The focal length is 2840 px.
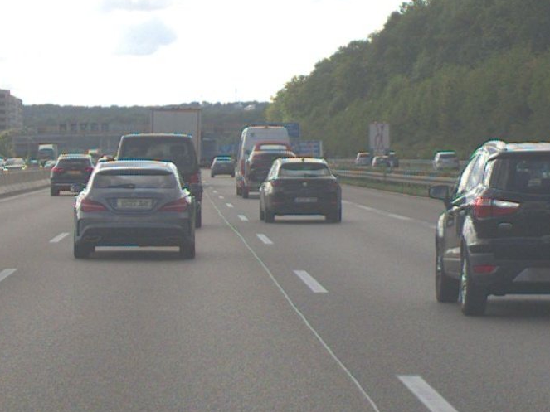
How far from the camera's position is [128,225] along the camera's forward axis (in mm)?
39249

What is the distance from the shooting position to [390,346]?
22337 millimetres

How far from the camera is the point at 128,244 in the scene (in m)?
39.7

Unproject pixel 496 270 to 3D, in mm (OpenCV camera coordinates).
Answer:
(2081, 601, 26736)

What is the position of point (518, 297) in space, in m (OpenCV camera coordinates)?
(2.17, 0.81, 25.39)

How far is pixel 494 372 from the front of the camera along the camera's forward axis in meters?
19.5

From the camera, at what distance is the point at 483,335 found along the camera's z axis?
23.5 meters

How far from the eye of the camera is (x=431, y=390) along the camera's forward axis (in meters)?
18.1

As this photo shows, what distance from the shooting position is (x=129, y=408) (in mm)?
16754

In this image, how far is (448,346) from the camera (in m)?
22.4

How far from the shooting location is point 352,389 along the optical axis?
1826 cm
